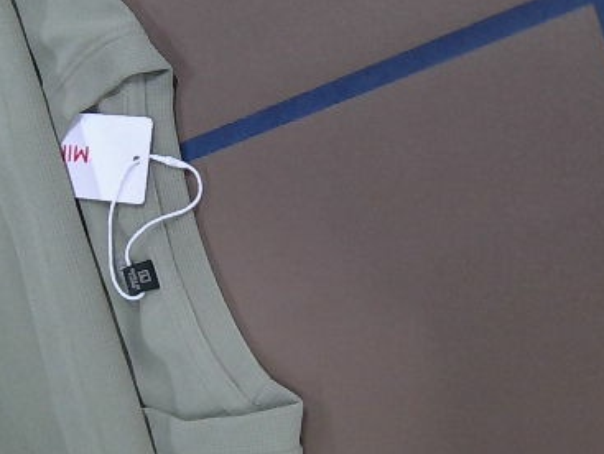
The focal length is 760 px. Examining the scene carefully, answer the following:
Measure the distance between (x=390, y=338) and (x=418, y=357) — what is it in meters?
0.014

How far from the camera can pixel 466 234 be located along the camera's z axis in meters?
0.310

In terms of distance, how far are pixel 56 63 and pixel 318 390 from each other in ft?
0.657

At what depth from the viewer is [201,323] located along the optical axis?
1.122ft

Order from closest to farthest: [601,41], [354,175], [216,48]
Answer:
[601,41], [354,175], [216,48]

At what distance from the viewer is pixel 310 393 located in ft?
1.077

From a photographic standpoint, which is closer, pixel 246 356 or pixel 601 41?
pixel 601 41

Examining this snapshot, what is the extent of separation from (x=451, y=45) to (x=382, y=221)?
77 mm

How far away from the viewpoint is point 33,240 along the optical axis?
364mm

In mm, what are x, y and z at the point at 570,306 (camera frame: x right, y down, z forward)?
(105, 31, 297)

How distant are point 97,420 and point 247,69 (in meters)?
0.176

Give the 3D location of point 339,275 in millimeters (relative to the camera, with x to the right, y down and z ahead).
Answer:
(16, 21, 325)

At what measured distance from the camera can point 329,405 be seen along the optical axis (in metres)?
0.325

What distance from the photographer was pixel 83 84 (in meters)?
0.365

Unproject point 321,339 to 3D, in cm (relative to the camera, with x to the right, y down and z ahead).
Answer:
(0.9, 4.9, 32.7)

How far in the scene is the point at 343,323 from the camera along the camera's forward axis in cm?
32.4

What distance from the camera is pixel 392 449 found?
317mm

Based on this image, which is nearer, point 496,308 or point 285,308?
point 496,308

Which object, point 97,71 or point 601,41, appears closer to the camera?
point 601,41

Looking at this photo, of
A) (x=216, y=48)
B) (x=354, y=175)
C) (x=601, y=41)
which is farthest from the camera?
(x=216, y=48)

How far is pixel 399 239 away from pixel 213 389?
10.7 cm

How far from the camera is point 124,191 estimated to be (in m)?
0.354

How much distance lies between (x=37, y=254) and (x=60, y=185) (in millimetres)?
35
